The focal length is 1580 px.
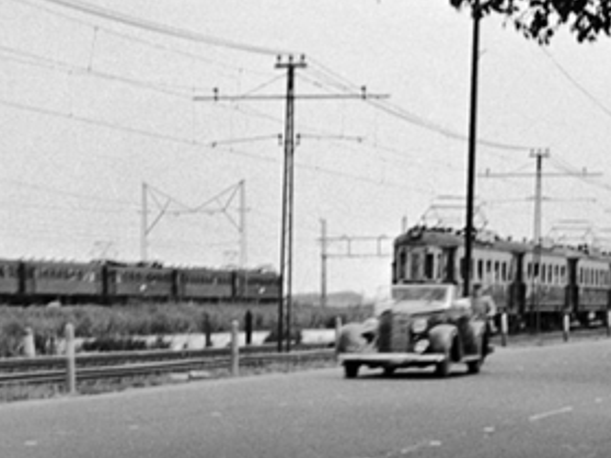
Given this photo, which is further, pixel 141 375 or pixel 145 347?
pixel 145 347

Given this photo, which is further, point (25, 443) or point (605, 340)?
point (605, 340)

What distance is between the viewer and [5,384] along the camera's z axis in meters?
26.1

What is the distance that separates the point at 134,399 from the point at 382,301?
948 cm

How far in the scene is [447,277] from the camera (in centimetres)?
5428

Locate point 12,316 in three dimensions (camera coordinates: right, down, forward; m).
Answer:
(-10.66, 3.19, 57.00)

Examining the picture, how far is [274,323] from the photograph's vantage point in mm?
63910

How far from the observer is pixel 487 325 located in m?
34.9

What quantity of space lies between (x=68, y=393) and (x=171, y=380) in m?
4.45

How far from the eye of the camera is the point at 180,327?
59.7 metres

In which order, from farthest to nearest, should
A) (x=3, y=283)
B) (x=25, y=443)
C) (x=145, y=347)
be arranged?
(x=3, y=283)
(x=145, y=347)
(x=25, y=443)

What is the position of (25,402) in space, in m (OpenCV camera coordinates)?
(-4.13, 2.55, 23.14)

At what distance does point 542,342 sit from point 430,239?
5349 millimetres

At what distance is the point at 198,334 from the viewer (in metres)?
59.2

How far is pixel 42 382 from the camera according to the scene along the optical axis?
2733cm

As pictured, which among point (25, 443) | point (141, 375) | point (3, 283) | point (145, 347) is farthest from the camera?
point (3, 283)

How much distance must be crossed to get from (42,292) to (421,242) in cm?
2861

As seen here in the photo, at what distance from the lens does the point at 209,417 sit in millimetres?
20303

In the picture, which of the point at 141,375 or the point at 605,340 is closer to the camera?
the point at 141,375

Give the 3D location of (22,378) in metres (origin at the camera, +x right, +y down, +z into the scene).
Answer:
(-4.79, 2.53, 26.61)

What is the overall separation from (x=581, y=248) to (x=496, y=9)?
6566cm

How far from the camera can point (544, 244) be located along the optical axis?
7201 centimetres

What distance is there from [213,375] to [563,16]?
70.5ft
